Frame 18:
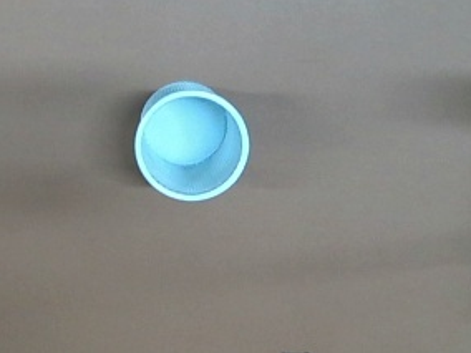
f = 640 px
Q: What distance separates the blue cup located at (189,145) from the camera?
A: 59.7 cm.
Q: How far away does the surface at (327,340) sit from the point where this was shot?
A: 67.9 cm.
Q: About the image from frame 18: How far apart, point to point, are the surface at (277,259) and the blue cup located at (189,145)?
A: 14.6 cm.
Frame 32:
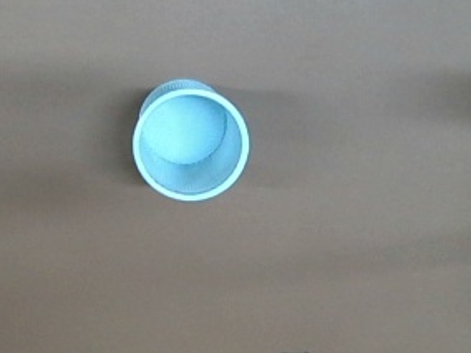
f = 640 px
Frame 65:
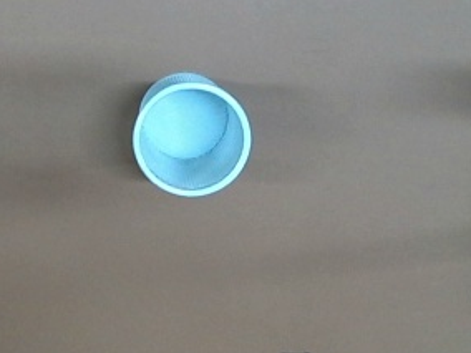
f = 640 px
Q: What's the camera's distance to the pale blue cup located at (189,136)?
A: 58.1 cm.
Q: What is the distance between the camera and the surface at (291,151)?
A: 60.4 cm.
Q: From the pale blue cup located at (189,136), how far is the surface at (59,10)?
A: 16.2 cm.
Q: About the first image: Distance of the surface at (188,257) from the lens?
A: 63.7 cm.
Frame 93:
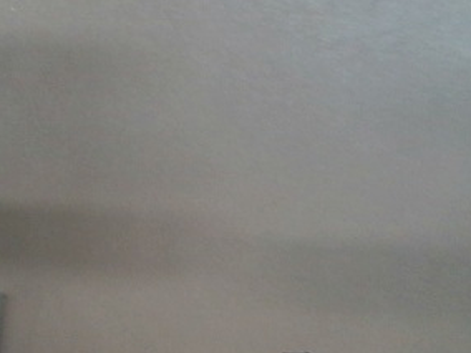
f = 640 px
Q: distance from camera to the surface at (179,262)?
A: 31.6 cm.
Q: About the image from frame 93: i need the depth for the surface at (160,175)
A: 30.5 cm.
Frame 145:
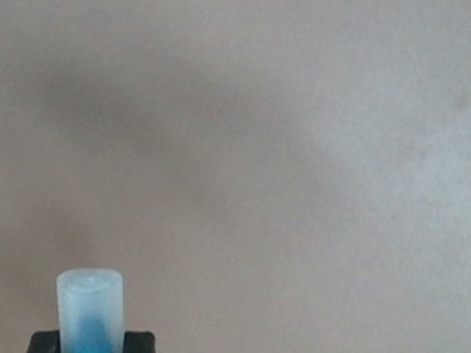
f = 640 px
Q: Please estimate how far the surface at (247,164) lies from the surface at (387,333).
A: 12.0 cm.
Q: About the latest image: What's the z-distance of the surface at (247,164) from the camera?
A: 37.3 cm.
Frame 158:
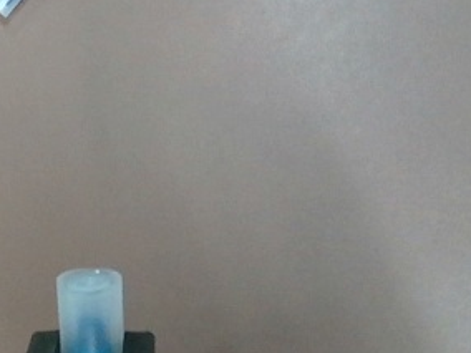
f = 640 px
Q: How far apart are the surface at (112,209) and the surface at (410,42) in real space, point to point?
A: 21.8 cm.
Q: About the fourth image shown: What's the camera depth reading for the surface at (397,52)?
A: 30.4 cm.
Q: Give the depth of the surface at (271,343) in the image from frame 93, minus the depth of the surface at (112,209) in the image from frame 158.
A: -9.8 cm.
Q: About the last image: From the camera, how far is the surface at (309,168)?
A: 40.2 cm.
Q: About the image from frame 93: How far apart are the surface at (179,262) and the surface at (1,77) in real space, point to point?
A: 12.4 cm.
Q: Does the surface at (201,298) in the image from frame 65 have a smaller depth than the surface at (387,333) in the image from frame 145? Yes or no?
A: No.
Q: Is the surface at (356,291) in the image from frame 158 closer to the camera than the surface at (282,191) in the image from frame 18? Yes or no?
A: Yes.
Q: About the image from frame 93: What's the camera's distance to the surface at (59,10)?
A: 28.1 cm.
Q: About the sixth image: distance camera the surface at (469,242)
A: 36.3 cm.
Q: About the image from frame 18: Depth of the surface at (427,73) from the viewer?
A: 61.3 cm.
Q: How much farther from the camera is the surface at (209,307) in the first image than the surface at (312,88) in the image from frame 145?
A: 28.8 cm.
